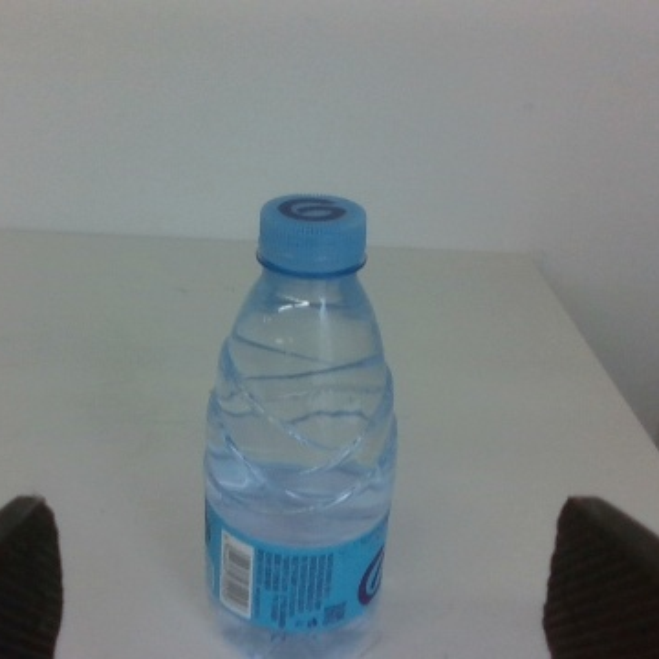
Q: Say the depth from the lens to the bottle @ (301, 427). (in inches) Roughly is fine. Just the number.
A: 10
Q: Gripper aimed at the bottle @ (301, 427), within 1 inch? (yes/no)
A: no
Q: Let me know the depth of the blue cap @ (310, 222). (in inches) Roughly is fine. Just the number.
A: 9
